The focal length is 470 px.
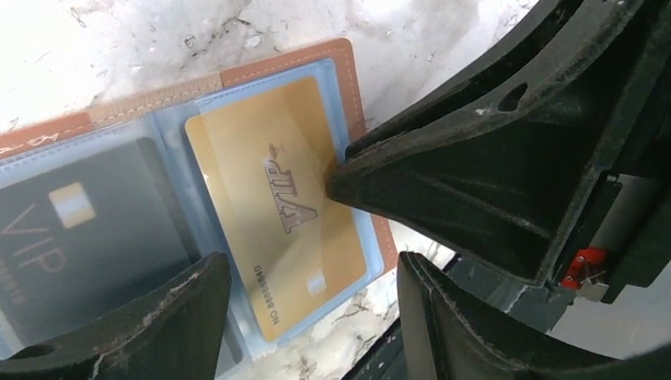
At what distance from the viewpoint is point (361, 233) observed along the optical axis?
213mm

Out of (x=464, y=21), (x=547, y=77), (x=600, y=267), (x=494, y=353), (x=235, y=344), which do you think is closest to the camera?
(x=494, y=353)

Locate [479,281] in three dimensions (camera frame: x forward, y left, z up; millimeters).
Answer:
(281, -86, -55)

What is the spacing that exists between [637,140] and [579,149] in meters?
0.01

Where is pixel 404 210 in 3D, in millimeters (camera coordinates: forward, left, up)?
(168, -24, -7)

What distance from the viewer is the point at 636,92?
0.336 feet

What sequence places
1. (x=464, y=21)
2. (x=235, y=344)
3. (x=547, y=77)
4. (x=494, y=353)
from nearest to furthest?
(x=494, y=353) < (x=547, y=77) < (x=235, y=344) < (x=464, y=21)

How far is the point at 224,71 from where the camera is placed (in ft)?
0.53

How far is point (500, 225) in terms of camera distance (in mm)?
154

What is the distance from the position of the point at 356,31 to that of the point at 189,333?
138 millimetres

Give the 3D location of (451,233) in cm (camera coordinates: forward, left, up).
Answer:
(16.3, -4.0, -1.5)

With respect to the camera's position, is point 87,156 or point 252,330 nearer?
point 87,156

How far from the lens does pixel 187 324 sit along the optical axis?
101 mm

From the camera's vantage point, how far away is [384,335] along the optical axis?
23.8 cm

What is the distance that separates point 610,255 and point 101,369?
132 millimetres

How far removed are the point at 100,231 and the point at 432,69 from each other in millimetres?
159

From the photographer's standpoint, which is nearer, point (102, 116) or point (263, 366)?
point (102, 116)

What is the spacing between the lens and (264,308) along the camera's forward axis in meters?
0.18

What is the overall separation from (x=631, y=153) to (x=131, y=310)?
0.12 meters

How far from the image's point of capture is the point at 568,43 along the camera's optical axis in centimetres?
10.9

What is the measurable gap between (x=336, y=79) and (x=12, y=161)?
11.4 centimetres

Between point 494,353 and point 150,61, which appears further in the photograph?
point 150,61

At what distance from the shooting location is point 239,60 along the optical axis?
164 millimetres
